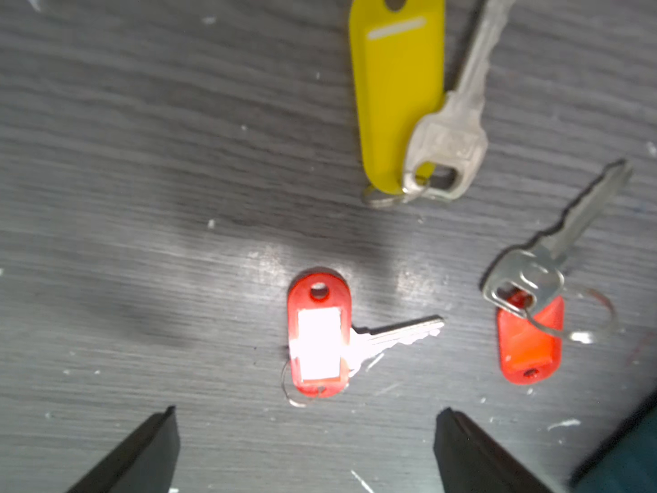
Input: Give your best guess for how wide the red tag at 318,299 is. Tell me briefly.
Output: For the red tag at 318,299, the width is 2.2 cm.
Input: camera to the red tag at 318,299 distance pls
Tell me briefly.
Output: From where the picture was taken, the red tag at 318,299 is about 10.2 cm away.
